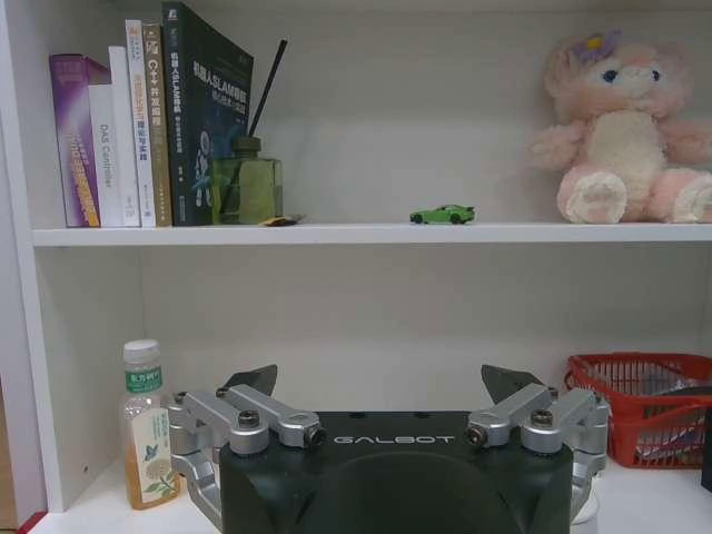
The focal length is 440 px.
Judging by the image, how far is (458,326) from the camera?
745mm

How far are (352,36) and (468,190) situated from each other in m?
0.303

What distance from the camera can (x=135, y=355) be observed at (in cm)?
52.3

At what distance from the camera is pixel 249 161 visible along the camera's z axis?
0.581 metres

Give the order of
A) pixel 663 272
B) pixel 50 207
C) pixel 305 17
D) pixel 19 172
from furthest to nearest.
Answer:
pixel 663 272
pixel 305 17
pixel 50 207
pixel 19 172

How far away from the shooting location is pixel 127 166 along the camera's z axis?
0.523 metres

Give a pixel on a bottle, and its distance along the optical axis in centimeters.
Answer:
(148, 425), 52.2 centimeters

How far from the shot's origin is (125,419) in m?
0.520

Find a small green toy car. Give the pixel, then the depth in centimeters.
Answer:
[442,215], 54.5 centimeters

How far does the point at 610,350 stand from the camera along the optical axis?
0.755 metres

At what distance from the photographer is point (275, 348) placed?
29.43 inches

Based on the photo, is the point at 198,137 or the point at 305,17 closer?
the point at 198,137

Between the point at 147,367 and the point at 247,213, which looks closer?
the point at 147,367

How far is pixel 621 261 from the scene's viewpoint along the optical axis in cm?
73.3

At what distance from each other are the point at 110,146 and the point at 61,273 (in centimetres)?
16.6

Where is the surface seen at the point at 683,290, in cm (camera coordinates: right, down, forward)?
(55.6, 3.1, 74.2)

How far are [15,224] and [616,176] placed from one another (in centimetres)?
69.0

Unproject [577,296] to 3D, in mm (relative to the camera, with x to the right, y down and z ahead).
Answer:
(374, 40, 741)

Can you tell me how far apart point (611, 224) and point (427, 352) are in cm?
35.1
